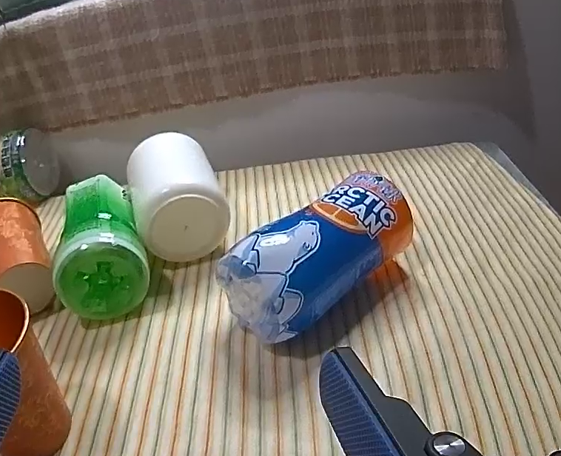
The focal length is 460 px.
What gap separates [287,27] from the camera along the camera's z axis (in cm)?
43.0

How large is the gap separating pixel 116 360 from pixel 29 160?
0.878ft

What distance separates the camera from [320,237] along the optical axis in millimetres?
260

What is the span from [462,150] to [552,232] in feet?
0.50

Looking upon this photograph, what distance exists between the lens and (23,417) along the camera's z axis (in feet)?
0.60

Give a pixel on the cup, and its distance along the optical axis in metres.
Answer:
[41,411], 0.192 metres

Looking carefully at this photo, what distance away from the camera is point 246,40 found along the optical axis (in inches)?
17.01

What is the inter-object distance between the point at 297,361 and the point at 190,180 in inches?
5.71

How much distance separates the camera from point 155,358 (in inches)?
10.52

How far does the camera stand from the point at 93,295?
279 millimetres

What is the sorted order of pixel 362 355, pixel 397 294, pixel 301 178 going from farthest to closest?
pixel 301 178 > pixel 397 294 > pixel 362 355

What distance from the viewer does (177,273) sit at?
0.34 metres

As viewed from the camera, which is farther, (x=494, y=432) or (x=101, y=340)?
(x=101, y=340)

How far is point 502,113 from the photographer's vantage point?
1.692 feet

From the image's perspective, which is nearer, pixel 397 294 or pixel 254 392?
pixel 254 392

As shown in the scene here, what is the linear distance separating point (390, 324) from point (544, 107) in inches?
16.98

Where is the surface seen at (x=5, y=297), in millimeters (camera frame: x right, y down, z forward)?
(-140, 37, 202)

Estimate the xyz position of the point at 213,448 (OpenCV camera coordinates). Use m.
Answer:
(-0.030, 0.115, 0.215)
